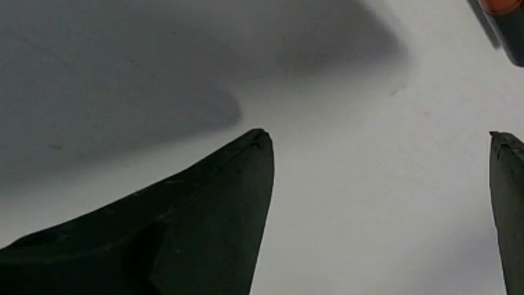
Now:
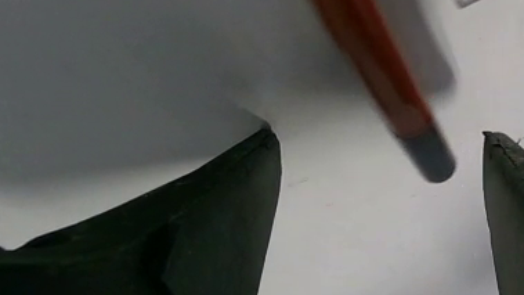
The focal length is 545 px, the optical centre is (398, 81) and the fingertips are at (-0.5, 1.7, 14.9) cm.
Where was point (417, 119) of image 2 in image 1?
out of view
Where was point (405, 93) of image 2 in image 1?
out of view
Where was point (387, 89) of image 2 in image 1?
out of view
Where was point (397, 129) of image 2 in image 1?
[489, 5]
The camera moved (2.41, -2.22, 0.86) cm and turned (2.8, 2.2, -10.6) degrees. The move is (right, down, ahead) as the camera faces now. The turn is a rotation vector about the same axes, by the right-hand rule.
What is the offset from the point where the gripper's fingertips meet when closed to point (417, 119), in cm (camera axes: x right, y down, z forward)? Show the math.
Match in image 1: out of view, so can't triangulate
Depth ≈ 14.6 cm
Right of the camera = (x - centre x) · depth / focal length = (417 - 398) · 14.6 / 545 = 0.5 cm
Down from the camera = (y - centre y) · depth / focal length = (119 - 81) · 14.6 / 545 = 1.0 cm
Offset = (right, down, depth) - fingertips = (0.5, 1.0, 14.6) - (-0.5, 1.7, 14.9) = (1.0, -0.7, -0.3) cm
Between the fingers? yes
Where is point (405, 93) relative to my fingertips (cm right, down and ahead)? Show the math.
Match in image 1: out of view, so can't triangulate
Depth ≈ 13.6 cm
Right of the camera = (x - centre x) · depth / focal length = (405 - 398) · 13.6 / 545 = 0.2 cm
Down from the camera = (y - centre y) · depth / focal length = (93 - 81) · 13.6 / 545 = 0.3 cm
Offset = (right, down, depth) - fingertips = (0.2, 0.3, 13.6) - (-0.5, 1.7, 14.9) = (0.7, -1.4, -1.3) cm
Between the fingers? no
